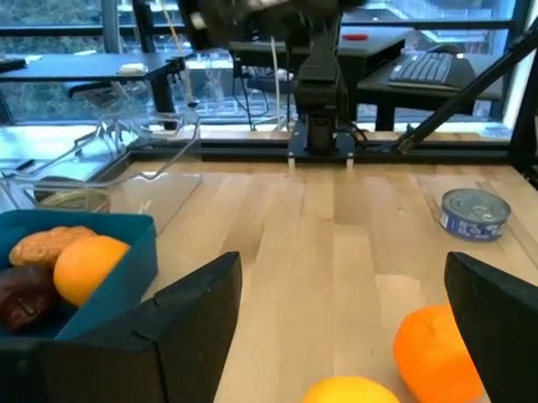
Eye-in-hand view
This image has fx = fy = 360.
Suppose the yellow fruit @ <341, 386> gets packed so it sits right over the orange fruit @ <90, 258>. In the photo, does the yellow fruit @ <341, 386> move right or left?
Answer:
left
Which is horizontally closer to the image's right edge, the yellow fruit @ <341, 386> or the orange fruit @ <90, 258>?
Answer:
the yellow fruit
